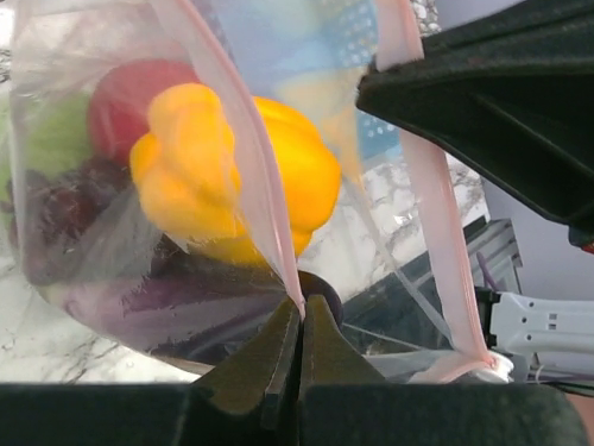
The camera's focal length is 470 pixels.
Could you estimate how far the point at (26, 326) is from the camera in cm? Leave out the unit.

36.4

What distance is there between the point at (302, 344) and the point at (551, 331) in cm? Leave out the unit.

43.8

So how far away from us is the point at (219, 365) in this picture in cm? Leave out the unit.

8.7

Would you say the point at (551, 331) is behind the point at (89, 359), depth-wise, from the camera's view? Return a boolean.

True

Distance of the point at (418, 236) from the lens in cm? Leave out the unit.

66.4

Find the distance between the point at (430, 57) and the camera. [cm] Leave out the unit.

13.5

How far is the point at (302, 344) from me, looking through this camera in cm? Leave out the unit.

10.2

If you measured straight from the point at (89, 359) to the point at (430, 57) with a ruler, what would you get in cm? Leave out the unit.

36.5

